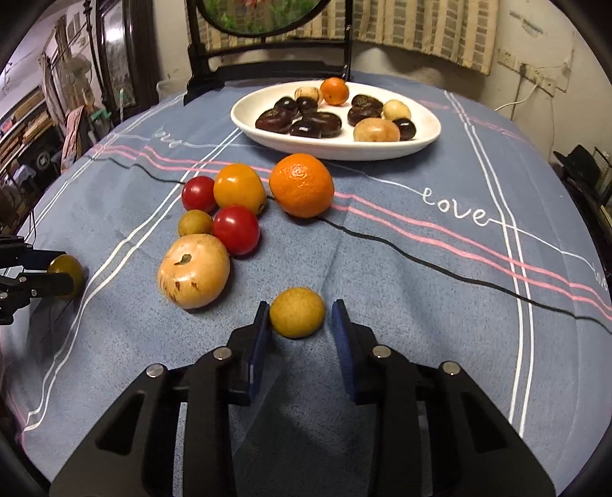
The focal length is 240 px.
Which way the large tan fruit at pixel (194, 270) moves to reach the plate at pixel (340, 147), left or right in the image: right.
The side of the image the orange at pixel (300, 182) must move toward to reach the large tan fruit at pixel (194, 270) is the left.
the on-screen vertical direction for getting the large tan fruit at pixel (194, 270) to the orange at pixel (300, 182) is up
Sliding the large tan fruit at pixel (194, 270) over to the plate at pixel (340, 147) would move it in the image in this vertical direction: up.
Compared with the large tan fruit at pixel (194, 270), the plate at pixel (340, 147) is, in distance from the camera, farther.
